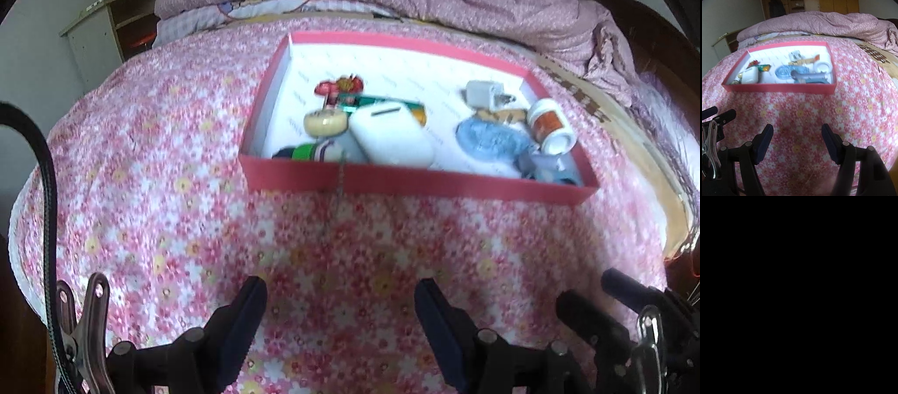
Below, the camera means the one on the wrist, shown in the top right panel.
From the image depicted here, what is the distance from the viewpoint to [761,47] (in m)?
0.265

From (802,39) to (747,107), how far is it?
44.6cm

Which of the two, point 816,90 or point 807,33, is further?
point 807,33

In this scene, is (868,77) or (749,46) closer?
(868,77)

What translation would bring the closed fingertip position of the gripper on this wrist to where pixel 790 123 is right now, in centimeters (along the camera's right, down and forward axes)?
(-1.5, 0.1, 2.2)

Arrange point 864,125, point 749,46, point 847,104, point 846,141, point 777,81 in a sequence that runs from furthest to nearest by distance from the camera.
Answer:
point 749,46 → point 777,81 → point 847,104 → point 864,125 → point 846,141

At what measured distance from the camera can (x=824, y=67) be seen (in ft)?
0.594

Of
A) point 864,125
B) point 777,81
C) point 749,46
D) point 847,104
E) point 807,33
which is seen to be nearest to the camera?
point 864,125

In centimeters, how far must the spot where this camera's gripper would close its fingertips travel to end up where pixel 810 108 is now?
4.4

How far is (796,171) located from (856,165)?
9.7 cm

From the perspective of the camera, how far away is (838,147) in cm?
6.7

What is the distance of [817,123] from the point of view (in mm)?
145

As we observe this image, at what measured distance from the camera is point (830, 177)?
9.4 cm

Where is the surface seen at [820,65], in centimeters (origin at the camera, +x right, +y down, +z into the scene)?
(4.3, -6.7, 17.9)

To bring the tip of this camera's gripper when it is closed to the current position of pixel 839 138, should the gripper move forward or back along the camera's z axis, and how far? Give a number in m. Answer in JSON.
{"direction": "back", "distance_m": 0.049}

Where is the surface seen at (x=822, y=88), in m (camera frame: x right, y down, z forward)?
(0.038, -0.017, 0.155)

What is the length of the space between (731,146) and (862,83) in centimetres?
30.4

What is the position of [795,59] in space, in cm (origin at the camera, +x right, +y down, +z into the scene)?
(-1.1, -9.5, 21.6)

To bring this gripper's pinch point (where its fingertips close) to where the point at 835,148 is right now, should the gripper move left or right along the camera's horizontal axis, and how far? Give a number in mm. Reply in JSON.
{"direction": "right", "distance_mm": 33}

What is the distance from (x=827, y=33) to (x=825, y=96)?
62.0 cm

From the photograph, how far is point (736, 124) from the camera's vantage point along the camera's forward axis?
15.4cm

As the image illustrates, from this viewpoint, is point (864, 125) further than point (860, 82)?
No

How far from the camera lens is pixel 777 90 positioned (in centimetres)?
17.9

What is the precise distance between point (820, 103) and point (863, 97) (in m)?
0.093

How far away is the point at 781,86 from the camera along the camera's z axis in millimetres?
162

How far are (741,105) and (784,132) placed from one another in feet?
0.391

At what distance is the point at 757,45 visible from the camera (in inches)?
18.41
